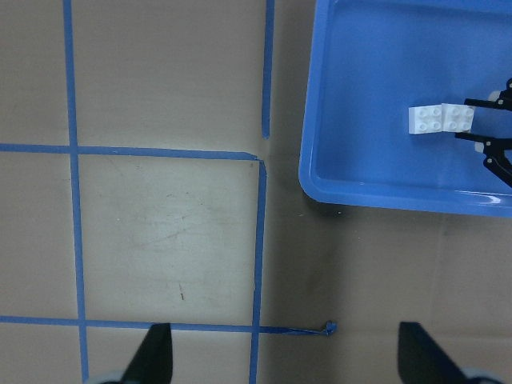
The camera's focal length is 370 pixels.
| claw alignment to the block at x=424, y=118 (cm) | right: 18.5; up: 11.7 |
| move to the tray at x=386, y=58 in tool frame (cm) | right: 14.2; up: 18.9; forward: 30.5 |
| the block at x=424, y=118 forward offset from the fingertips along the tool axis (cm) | 29.1 |
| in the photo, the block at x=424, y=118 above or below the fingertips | above |
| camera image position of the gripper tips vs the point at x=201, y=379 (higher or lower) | higher |
